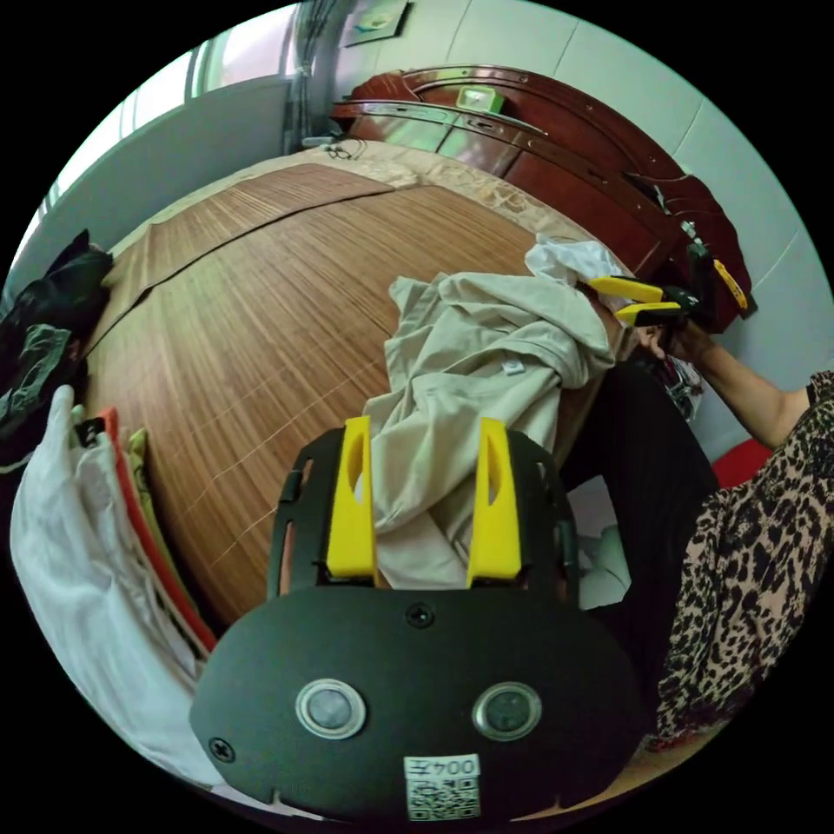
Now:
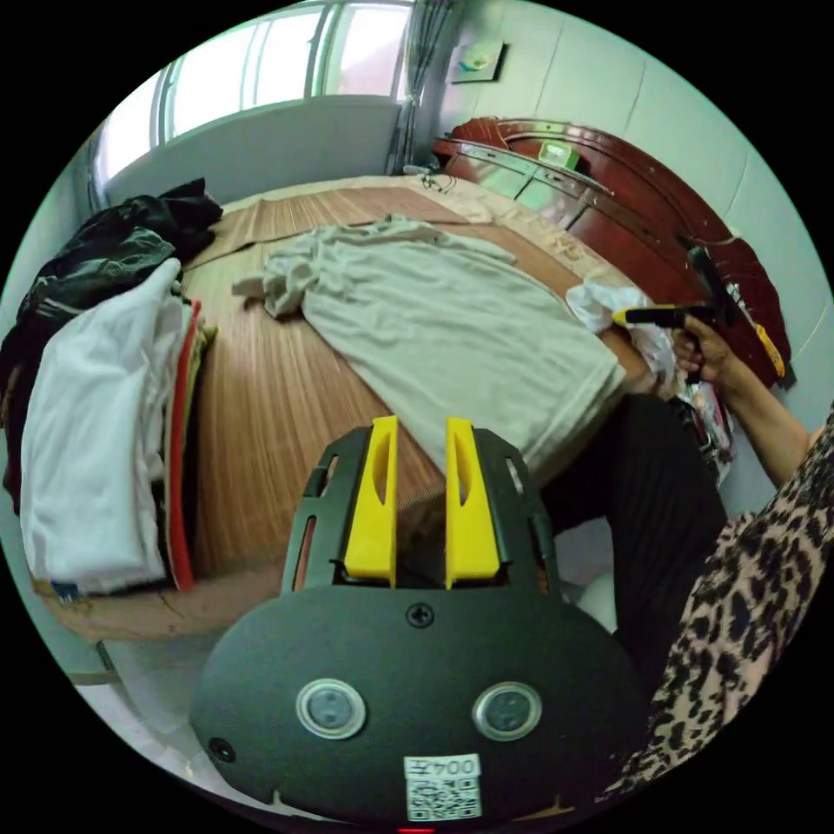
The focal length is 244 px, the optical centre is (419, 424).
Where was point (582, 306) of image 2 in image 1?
[544, 270]
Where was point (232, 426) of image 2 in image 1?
[229, 565]
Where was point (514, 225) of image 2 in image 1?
[443, 181]
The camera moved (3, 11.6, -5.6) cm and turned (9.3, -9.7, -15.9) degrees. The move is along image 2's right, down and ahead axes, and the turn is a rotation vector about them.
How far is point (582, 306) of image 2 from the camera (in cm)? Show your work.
Same point in image 1: (544, 270)
Lens distortion: too large to triangulate
Estimated depth ≈ 47.6 cm
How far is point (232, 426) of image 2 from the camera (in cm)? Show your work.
Same point in image 1: (229, 565)
Lens distortion: too large to triangulate
Estimated depth ≈ 24.5 cm
